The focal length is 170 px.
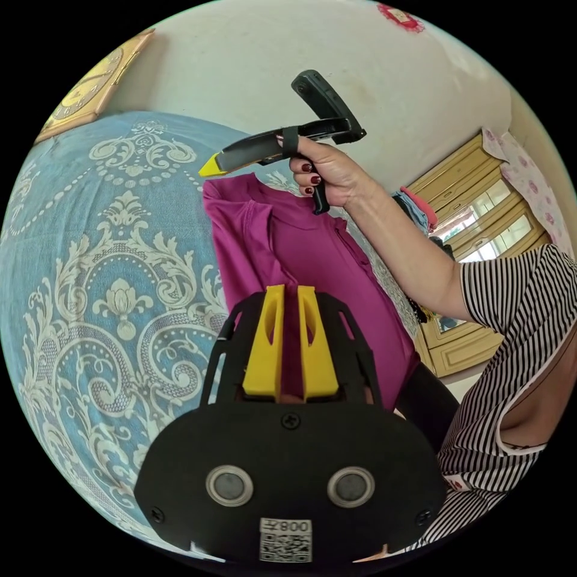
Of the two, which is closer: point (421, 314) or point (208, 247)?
point (208, 247)

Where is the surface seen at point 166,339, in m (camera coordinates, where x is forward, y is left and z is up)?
(0.193, 0.174, -0.065)

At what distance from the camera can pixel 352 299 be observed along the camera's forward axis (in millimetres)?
550

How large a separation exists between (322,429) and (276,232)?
0.464m

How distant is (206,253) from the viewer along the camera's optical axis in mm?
290

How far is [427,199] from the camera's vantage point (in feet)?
5.368

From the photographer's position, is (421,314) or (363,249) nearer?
(363,249)

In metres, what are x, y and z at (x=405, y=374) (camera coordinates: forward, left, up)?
(0.573, -0.492, -0.344)

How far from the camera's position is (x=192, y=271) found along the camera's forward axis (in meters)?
0.260

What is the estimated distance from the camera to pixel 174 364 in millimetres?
186

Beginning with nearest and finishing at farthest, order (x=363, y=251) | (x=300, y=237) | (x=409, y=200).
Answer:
(x=300, y=237), (x=363, y=251), (x=409, y=200)

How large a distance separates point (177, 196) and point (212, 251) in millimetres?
173

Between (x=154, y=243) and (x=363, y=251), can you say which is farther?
(x=363, y=251)

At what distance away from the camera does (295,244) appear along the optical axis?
48.4cm

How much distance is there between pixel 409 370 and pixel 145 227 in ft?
3.276

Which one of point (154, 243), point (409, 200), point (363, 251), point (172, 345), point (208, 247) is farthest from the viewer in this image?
point (409, 200)

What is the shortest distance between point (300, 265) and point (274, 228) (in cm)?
12.9

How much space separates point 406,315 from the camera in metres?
0.902

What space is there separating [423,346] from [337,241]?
2.533 meters

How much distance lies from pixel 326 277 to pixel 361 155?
149.8cm

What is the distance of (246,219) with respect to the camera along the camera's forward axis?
0.375 metres

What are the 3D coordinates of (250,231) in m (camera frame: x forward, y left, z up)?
(0.379, 0.095, 0.149)

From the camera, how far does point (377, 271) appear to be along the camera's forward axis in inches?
33.12
